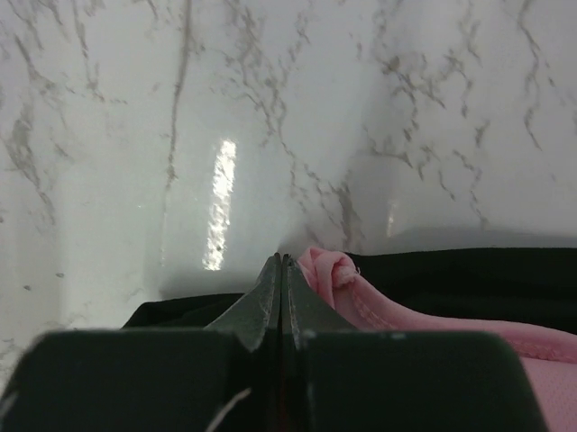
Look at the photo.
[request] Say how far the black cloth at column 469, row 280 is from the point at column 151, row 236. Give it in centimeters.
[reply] 13.6
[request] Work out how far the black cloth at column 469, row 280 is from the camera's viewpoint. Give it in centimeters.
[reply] 13.6
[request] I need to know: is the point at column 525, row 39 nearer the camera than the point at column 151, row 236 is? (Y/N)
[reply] Y
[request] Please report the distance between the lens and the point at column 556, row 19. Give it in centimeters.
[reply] 11.3
